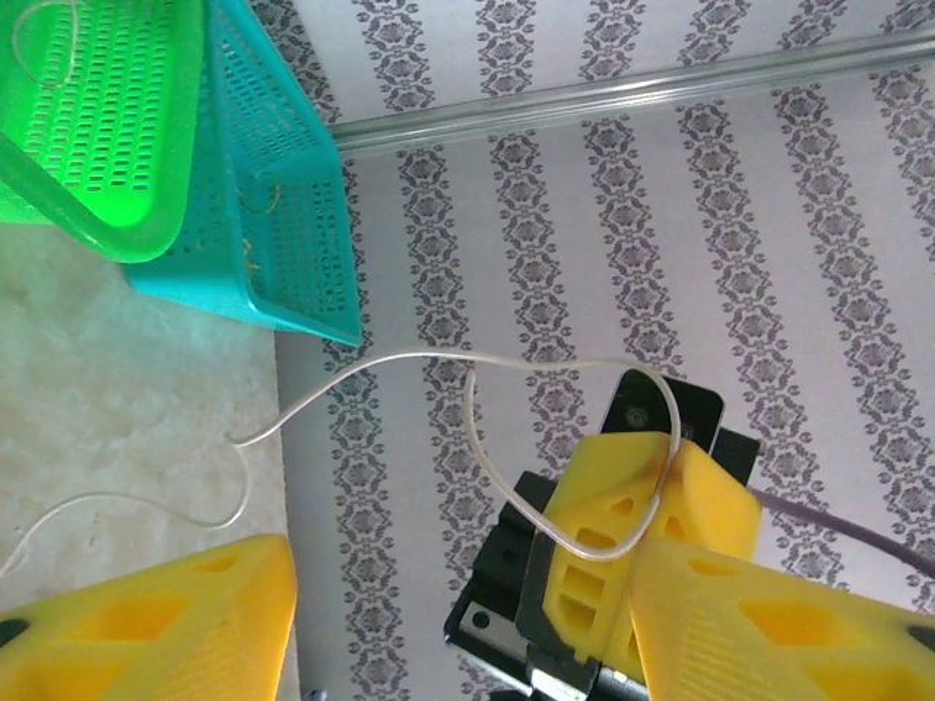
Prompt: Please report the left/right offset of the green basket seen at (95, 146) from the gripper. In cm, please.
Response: About 21.1 cm to the left.

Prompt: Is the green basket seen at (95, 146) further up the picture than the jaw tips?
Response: Yes.

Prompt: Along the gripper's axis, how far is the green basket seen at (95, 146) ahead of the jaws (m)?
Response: Around 0.274 m to go.

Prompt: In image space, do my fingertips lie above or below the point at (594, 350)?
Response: In the 2D image, the fingertips are below the point at (594, 350).

